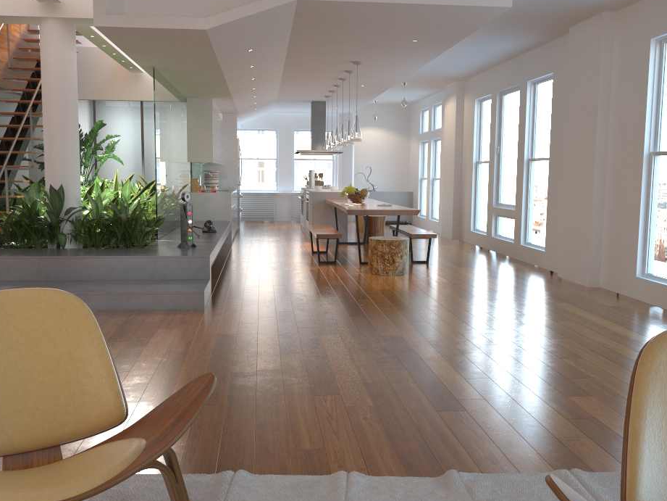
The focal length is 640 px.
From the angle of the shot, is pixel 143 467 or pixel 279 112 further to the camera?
pixel 279 112

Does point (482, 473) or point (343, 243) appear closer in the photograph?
point (482, 473)

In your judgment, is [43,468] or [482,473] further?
[482,473]

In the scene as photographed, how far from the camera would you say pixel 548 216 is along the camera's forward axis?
25.4ft

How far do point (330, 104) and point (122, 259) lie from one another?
8159 mm

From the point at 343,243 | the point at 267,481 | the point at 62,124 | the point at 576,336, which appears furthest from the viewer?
the point at 343,243

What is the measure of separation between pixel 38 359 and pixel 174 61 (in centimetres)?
517

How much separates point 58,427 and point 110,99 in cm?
921

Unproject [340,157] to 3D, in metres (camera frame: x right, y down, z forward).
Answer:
(0.17, -2.20, 15.20)

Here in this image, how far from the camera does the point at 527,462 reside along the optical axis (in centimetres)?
255

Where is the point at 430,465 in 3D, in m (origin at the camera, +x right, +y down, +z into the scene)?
(0.38, 0.83, 2.51)

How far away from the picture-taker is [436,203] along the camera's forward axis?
1297cm

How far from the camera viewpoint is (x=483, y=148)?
407 inches

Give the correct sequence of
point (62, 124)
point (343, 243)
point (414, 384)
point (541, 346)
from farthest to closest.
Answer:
1. point (343, 243)
2. point (62, 124)
3. point (541, 346)
4. point (414, 384)

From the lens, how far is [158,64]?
680cm

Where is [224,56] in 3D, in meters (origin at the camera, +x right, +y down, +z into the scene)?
(-1.10, -1.96, 6.44)

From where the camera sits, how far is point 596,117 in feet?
20.9

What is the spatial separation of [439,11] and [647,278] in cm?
302

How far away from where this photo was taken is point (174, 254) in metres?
5.89

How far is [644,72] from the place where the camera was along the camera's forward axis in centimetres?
578

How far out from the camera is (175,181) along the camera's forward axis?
8.65 m

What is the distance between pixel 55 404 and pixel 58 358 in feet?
0.48

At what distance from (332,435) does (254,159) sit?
12.9 meters
